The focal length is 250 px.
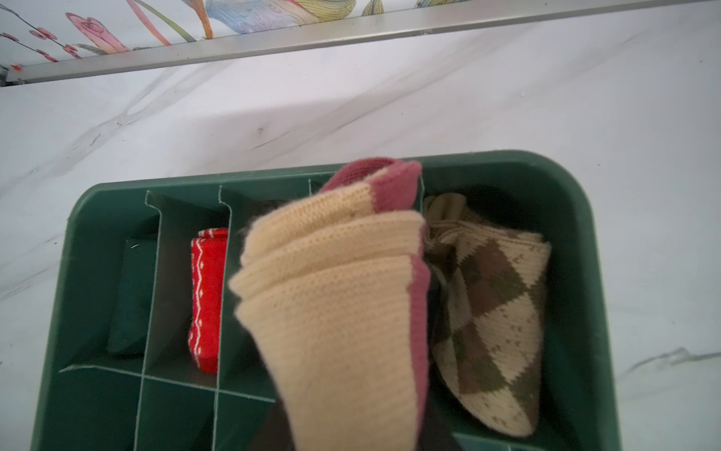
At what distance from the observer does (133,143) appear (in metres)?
0.29

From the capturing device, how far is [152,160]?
284 millimetres

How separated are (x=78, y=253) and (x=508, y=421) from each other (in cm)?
27.5

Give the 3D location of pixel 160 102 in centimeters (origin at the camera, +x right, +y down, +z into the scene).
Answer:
(-22.1, -12.0, 29.2)

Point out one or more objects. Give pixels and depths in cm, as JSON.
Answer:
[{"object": "cream-and-brown argyle sock", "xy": [491, 312], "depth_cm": 11.1}, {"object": "rolled dark green sock", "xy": [130, 297], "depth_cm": 19.2}, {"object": "red patterned sock", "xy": [207, 297], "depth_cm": 16.8}]

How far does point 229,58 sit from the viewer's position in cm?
27.4

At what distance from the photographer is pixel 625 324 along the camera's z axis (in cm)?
15.8

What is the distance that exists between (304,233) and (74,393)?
23.9 centimetres

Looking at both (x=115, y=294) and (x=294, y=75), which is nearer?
(x=115, y=294)

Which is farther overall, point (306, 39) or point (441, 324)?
point (306, 39)

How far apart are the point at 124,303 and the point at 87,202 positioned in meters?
0.07

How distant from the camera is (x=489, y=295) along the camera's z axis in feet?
0.36

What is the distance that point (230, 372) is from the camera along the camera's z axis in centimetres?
15.4

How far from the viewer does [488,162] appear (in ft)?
0.37

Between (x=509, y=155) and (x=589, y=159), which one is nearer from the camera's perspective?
(x=509, y=155)

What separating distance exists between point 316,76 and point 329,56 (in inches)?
0.86

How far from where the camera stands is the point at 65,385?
6.68 inches

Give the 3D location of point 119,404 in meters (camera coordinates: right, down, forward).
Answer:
(-0.176, 0.136, 0.191)
